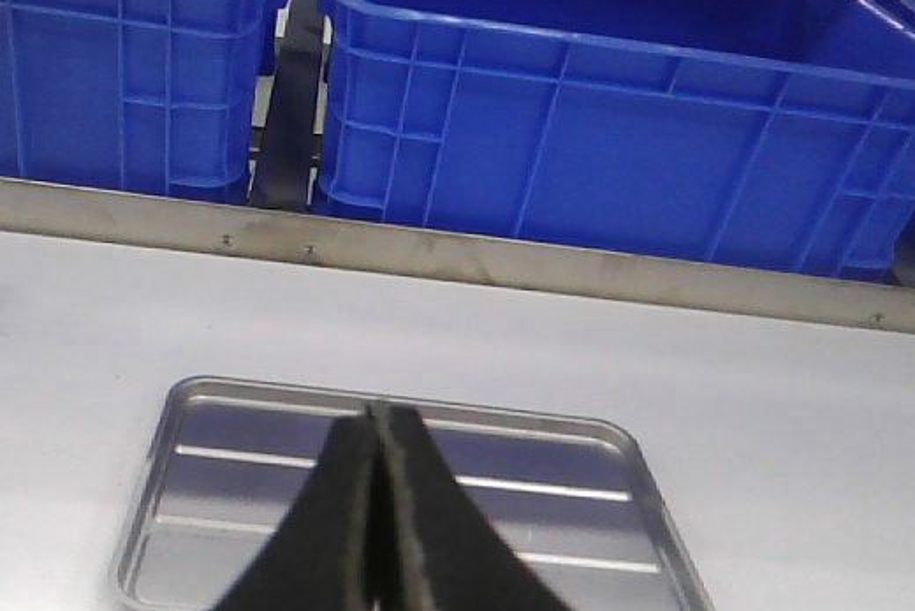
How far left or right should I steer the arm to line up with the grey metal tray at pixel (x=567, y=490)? Should be 0.093 m right.
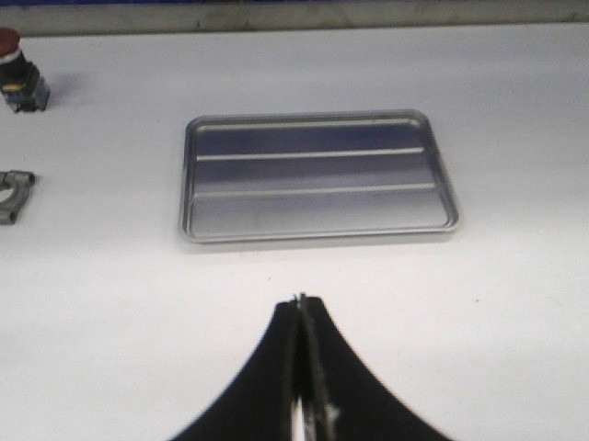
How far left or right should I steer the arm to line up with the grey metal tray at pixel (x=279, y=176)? Should be 0.017 m left.
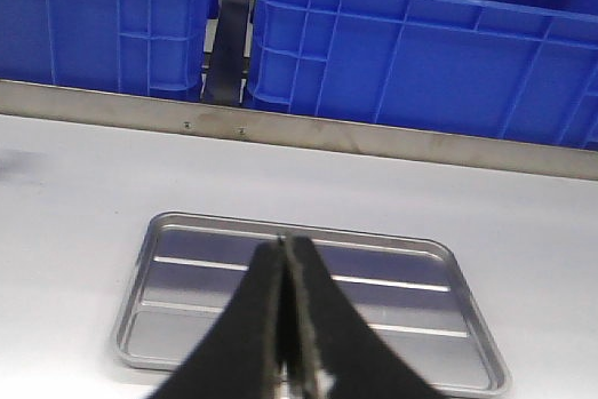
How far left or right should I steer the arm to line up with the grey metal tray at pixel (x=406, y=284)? Should be 0.092 m right.
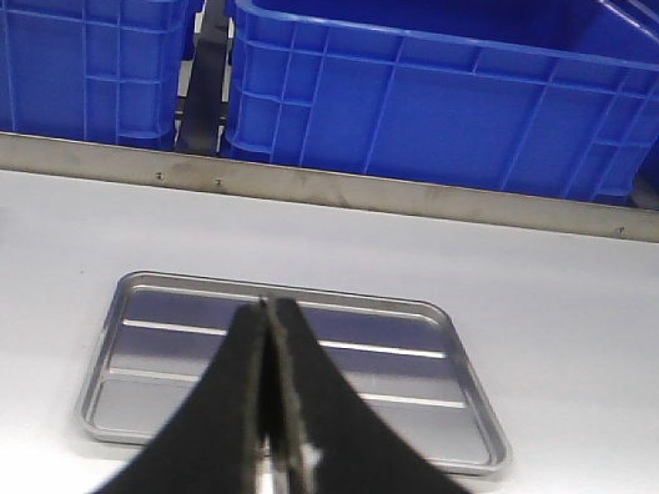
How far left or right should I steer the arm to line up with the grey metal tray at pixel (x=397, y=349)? Should be 0.090 m right.
